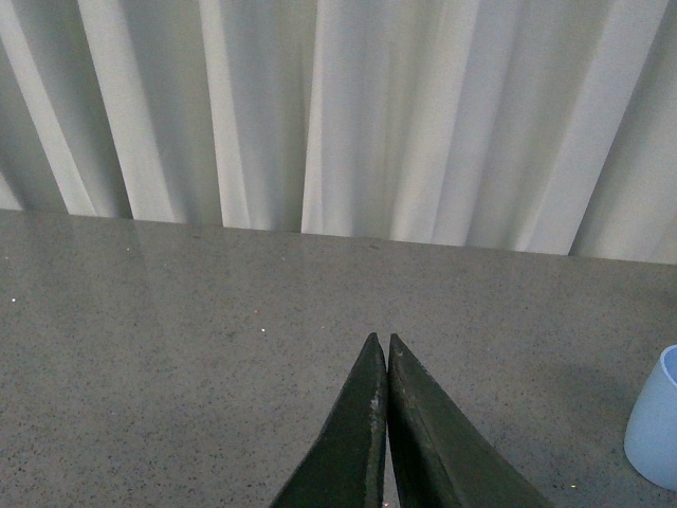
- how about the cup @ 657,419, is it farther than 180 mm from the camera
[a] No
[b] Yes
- b
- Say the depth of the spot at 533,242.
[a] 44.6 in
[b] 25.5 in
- b
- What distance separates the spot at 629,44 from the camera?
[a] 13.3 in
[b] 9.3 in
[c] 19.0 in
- c
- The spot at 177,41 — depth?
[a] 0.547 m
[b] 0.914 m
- a
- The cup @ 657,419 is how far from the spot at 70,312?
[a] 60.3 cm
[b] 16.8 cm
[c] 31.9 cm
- a
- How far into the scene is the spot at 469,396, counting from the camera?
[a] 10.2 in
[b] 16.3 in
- b
